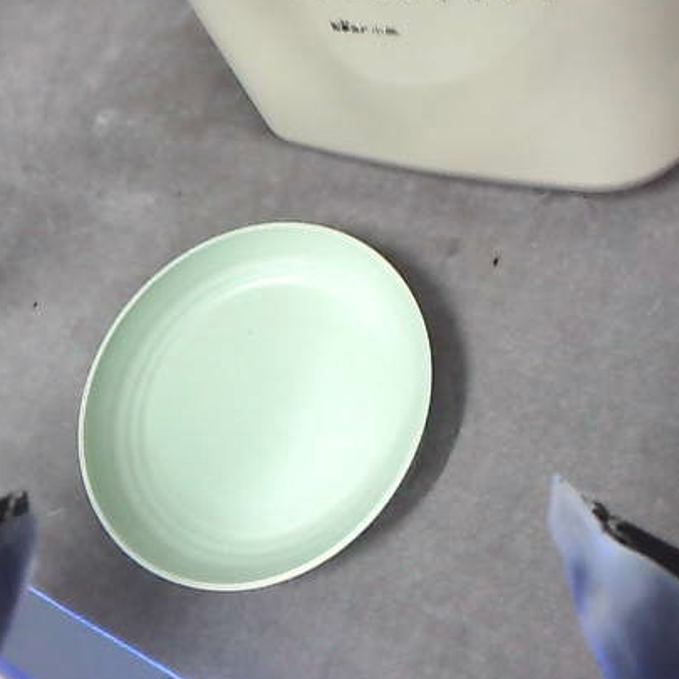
Q: How much further along its pointing direction must the tool tip go to reach the level of the toaster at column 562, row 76?
[1] 205 mm
[2] 132 mm
A: 1
Q: If you want to line up with the toaster, is it a left or a right move?
[1] right
[2] left
A: 1
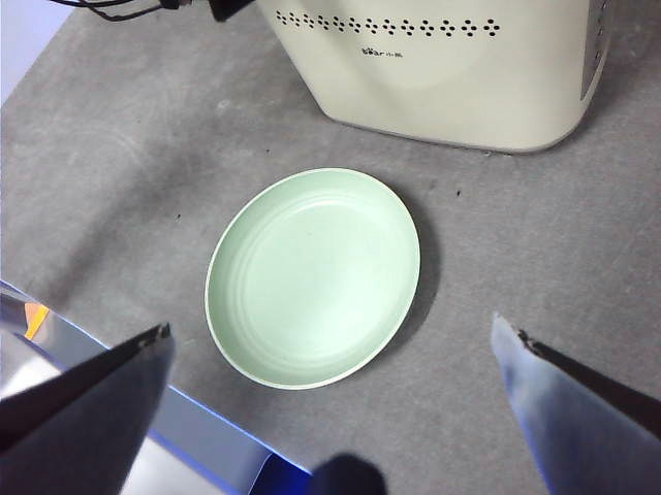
Q: How much further along its pointing direction must the tool tip go to reach the level of the toaster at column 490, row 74?
[1] 212 mm
[2] 43 mm
[3] 74 mm
[4] 125 mm
A: 1
Q: If you want to line up with the toaster, is it a left or a right move?
[1] right
[2] left
A: 1
